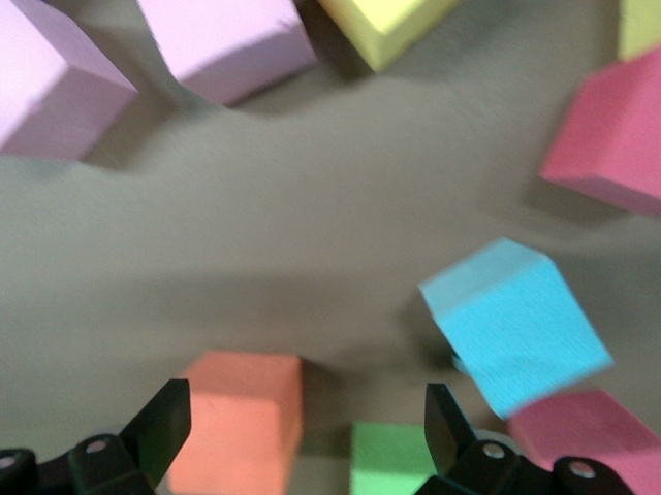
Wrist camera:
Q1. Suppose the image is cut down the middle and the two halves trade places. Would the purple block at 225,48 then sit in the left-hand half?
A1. No

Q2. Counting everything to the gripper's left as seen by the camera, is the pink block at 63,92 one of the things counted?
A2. Yes

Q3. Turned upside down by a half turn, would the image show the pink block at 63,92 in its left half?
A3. No

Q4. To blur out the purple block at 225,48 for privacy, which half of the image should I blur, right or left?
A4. Left

